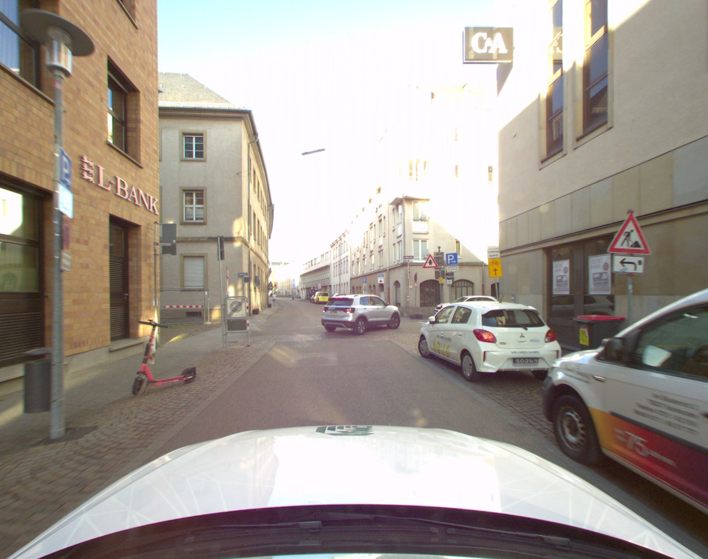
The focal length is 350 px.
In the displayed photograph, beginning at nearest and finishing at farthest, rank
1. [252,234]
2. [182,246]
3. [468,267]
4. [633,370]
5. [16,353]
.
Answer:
[633,370] < [16,353] < [182,246] < [468,267] < [252,234]

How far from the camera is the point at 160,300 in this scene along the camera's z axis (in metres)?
10.6

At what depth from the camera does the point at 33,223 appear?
21.4 feet

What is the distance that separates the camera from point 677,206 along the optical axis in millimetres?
6125

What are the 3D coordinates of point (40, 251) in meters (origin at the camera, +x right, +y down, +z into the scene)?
(-6.09, -0.54, 6.46)

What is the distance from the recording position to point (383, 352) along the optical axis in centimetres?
909

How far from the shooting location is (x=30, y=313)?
20.2 ft

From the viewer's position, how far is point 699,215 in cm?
575

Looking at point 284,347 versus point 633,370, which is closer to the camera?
point 633,370

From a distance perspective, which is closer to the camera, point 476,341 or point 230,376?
point 476,341

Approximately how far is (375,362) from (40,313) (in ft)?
22.3

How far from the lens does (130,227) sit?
31.2ft

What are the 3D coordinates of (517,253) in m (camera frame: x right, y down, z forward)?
(5.08, -0.78, 11.06)

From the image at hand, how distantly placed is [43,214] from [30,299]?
5.40 ft

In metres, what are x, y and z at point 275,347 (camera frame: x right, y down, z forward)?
(-2.43, 2.06, 10.43)

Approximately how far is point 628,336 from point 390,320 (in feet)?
40.5

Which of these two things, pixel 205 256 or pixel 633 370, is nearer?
pixel 633 370

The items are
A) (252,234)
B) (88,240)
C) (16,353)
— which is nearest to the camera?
(16,353)

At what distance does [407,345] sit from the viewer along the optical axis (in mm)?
10835

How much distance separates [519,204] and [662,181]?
15.2 feet

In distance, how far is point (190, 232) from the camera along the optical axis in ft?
71.3

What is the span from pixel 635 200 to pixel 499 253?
4836 mm

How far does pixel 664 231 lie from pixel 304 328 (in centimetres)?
1240
